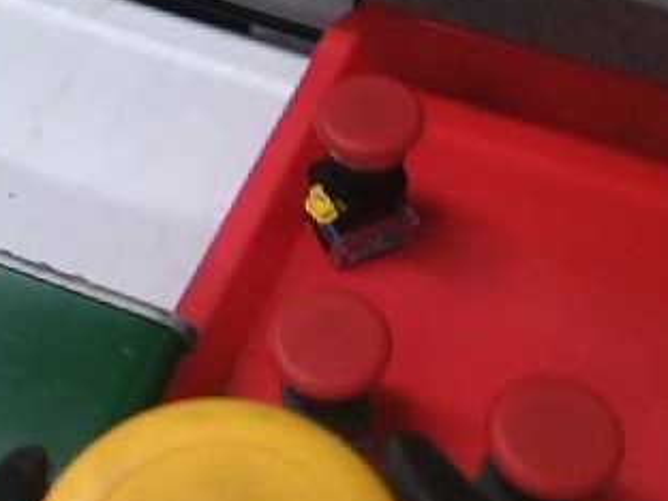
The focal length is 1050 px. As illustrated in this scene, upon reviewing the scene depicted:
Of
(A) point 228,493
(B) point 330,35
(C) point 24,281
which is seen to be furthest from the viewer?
(B) point 330,35

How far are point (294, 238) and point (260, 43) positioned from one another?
0.357 ft

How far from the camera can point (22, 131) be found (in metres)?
0.45

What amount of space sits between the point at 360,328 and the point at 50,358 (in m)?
0.10

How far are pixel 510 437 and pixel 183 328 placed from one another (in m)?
0.10

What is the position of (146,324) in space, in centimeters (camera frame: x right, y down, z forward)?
(-5.9, 2.4, 33.1)

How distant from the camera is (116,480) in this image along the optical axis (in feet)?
0.29

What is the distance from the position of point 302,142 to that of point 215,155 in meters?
0.05

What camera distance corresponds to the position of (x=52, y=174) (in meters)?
0.44

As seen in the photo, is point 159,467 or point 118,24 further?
point 118,24

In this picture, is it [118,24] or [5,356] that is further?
[118,24]

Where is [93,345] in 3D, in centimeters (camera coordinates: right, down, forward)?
(-7.6, 3.0, 32.6)

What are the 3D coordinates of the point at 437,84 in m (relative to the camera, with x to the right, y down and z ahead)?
(0.044, -0.071, 0.460)

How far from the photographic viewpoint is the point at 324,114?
14.48 inches

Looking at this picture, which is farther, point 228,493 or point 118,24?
point 118,24

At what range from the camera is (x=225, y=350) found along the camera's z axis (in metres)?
0.39

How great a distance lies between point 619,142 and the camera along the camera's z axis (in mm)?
447

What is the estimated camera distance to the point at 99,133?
0.45m

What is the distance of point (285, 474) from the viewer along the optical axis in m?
0.09

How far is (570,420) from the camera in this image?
31.3cm

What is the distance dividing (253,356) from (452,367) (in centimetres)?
7.4

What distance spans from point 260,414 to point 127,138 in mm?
372

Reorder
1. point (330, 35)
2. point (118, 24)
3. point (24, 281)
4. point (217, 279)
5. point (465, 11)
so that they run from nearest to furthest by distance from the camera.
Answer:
1. point (24, 281)
2. point (217, 279)
3. point (465, 11)
4. point (330, 35)
5. point (118, 24)
